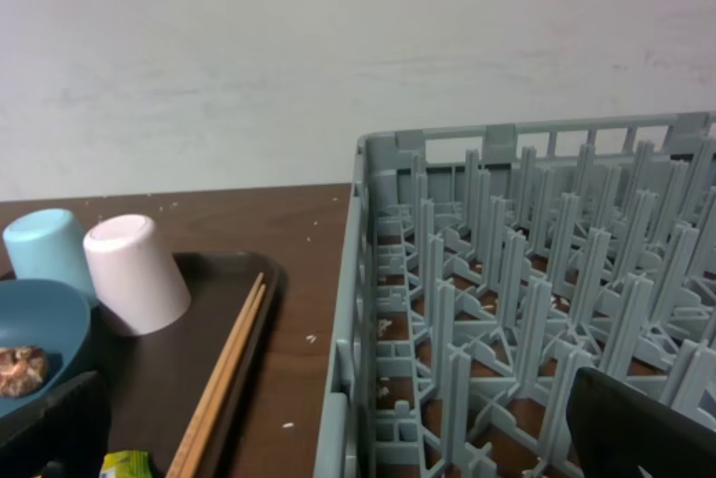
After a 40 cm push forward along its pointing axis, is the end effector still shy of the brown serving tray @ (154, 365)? No
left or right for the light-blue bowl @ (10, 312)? left
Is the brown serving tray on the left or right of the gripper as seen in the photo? left
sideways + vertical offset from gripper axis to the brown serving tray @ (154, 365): 14.5 cm left, then 15.4 cm down
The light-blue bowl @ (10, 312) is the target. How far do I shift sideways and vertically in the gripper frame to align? 27.8 cm left, then 13.2 cm down
